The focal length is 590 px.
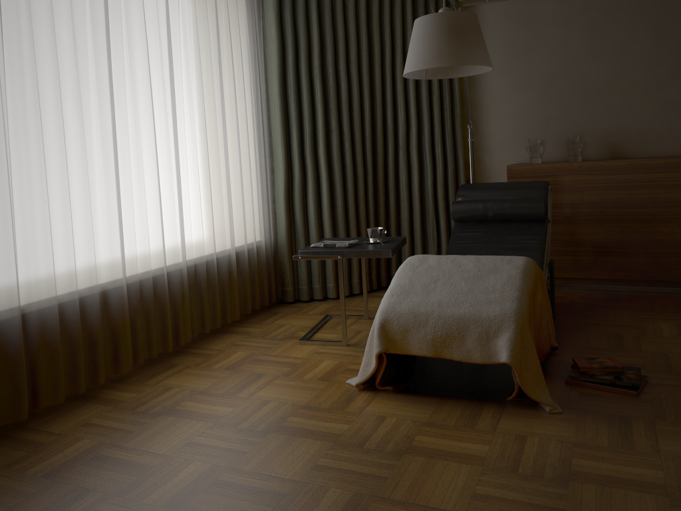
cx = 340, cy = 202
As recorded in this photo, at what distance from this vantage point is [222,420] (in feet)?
7.62

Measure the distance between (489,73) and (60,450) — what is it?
3.87 metres

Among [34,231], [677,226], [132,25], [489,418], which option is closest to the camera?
[489,418]

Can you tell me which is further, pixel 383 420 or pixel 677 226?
pixel 677 226

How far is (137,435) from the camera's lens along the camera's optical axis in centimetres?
223

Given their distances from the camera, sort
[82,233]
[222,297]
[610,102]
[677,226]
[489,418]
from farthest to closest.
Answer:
[610,102] → [677,226] → [222,297] → [82,233] → [489,418]

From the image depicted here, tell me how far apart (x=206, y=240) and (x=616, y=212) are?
107 inches

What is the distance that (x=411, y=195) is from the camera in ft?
14.9

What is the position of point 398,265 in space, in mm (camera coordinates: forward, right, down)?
(4611, 452, 496)

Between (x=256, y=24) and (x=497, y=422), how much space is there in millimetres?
2950

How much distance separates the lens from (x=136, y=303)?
2.93 meters

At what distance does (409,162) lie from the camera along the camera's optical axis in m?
4.53

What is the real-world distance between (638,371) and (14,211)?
8.71 feet

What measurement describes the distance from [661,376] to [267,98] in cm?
289

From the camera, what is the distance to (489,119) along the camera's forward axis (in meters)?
4.71

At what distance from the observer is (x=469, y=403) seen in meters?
2.35

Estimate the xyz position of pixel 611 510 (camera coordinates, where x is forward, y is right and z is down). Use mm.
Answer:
(1614, 745, 844)

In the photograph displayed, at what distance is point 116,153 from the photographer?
2805 millimetres

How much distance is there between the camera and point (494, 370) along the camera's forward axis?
269cm

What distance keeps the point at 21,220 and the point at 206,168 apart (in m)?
1.21

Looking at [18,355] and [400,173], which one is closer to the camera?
[18,355]

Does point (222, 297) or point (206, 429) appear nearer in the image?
point (206, 429)

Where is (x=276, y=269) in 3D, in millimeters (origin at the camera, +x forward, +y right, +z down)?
(4190, -458, 474)
